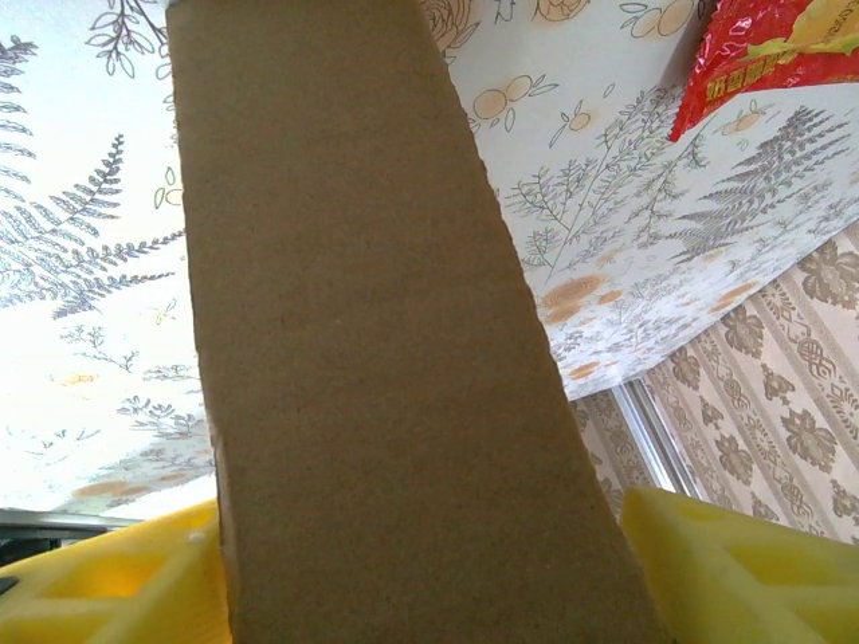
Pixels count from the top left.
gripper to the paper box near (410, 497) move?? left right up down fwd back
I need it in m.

0.005 m to the left, then 0.020 m up, then 0.016 m back

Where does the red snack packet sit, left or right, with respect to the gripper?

right

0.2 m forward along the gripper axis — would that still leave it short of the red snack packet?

no

